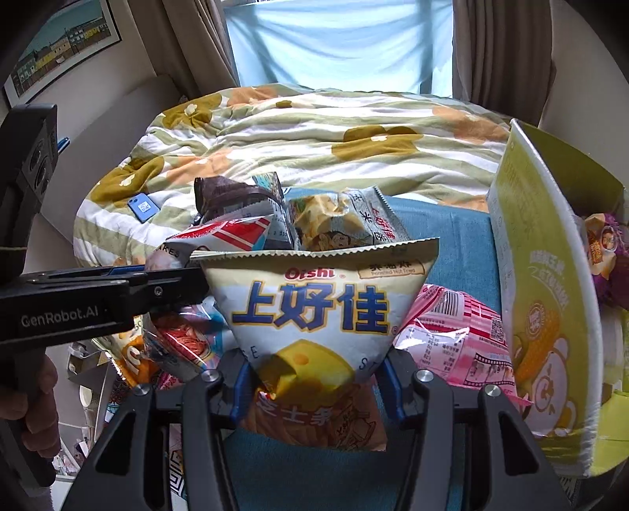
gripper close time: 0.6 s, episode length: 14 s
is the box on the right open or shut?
open at the top

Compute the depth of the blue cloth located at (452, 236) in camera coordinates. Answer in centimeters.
I'd say 22 cm.

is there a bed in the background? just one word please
yes

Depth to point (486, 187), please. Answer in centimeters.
That's 45 cm.

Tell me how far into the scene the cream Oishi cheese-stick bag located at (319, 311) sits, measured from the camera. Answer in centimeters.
The cream Oishi cheese-stick bag located at (319, 311) sits about 8 cm away.

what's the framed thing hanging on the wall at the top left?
it's a framed picture showing some buildings.

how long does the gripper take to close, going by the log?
0.6 s

